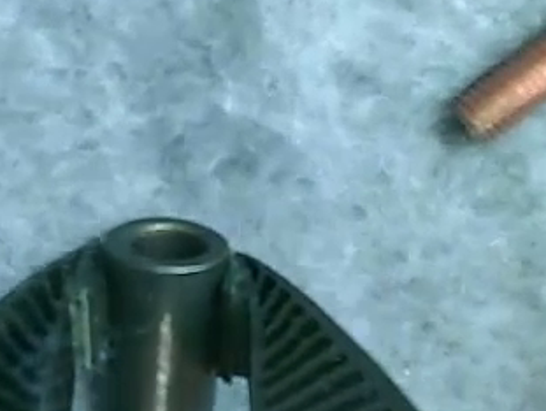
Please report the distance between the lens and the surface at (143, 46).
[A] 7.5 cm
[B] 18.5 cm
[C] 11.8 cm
C
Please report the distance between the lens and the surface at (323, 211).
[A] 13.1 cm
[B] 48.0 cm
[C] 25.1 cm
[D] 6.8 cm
A
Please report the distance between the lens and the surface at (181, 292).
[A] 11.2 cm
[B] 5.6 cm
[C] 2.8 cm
A
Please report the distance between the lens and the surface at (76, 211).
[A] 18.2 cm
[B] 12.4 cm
B
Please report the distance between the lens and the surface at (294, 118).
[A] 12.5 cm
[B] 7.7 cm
A
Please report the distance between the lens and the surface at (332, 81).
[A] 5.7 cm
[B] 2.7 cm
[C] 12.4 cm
C
